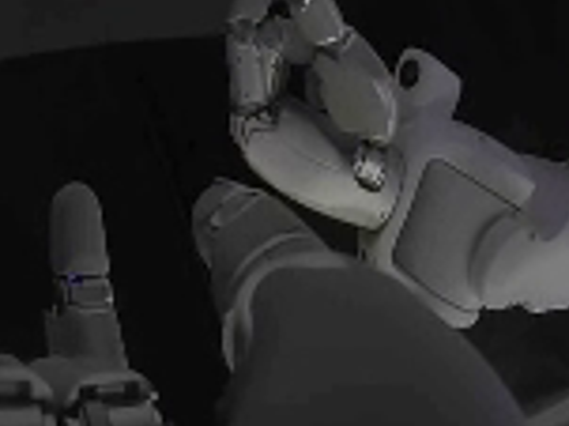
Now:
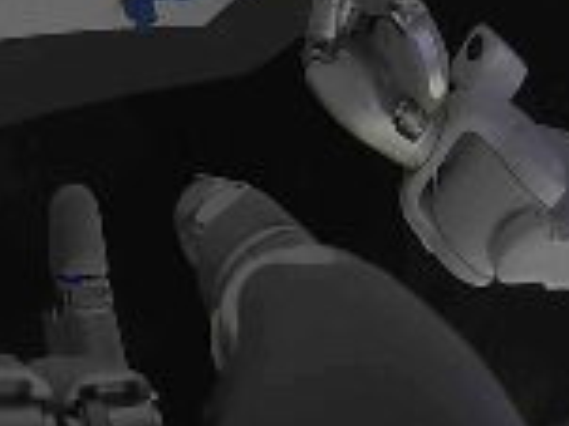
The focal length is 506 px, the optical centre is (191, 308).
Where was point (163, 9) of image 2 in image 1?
out of view
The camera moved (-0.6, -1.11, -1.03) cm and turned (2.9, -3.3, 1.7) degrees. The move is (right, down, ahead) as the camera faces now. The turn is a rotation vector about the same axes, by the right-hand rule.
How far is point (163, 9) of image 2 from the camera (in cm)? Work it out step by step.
Match in image 1: out of view, so can't triangulate
Estimated depth ≈ 37.4 cm
